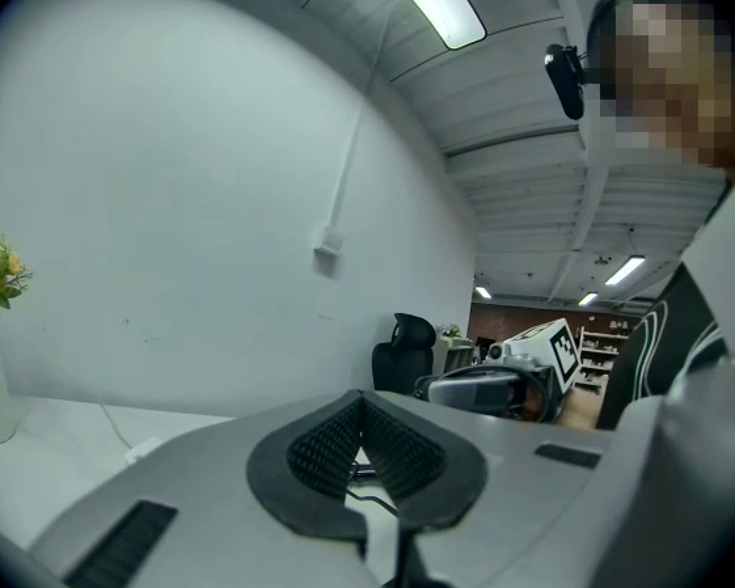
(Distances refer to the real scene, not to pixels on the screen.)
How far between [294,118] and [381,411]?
0.889m

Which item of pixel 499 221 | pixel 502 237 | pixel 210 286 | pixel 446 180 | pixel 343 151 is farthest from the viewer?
pixel 502 237

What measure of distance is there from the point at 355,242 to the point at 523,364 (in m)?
0.732

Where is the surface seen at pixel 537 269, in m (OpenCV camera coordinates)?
(3.426, -0.498, 3.265)

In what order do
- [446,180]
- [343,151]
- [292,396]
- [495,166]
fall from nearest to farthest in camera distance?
[292,396] < [343,151] < [495,166] < [446,180]

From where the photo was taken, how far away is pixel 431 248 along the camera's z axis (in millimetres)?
1324

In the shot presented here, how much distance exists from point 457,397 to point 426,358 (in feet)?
3.105

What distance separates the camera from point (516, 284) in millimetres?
4294

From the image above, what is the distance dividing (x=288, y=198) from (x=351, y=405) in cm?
66.6

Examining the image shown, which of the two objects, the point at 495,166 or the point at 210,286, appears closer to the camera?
the point at 210,286

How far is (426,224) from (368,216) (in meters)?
0.574

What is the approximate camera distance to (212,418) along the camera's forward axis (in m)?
0.393

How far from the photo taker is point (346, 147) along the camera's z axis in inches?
29.13

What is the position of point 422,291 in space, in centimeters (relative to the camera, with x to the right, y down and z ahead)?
(35.7, -1.7, 125.6)

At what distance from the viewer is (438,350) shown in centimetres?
135.5

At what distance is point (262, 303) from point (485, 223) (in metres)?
2.958

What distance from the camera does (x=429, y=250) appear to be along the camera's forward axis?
130.0 centimetres

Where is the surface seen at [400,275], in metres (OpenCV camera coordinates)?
(0.178, -0.100, 1.060)

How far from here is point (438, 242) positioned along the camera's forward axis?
1.404 m

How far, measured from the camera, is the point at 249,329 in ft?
1.716

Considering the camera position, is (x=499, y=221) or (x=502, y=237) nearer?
(x=499, y=221)

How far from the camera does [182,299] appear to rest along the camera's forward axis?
389 millimetres

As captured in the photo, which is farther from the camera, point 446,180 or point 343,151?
point 446,180
